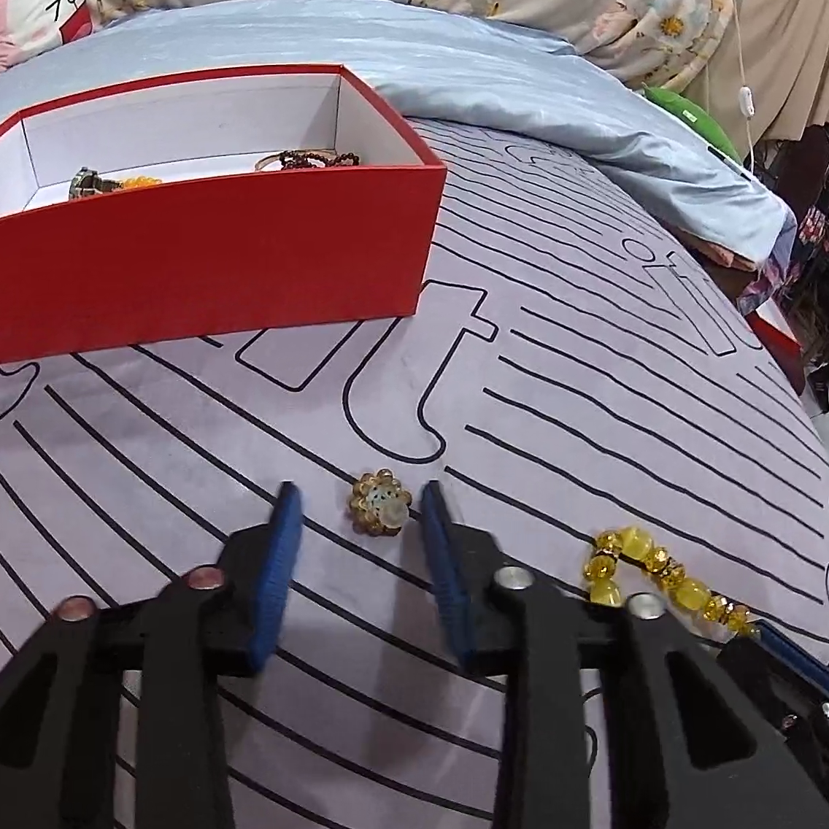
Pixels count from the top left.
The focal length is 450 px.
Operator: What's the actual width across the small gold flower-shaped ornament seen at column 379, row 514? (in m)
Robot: 0.018 m.
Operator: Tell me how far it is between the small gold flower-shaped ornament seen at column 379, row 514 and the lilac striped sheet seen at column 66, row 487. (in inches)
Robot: 3.9 in.
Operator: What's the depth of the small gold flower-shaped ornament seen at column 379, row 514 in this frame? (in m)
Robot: 0.122 m.
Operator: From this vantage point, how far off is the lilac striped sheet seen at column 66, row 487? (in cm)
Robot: 11.9 cm.
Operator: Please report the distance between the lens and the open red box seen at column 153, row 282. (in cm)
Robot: 13.8 cm.
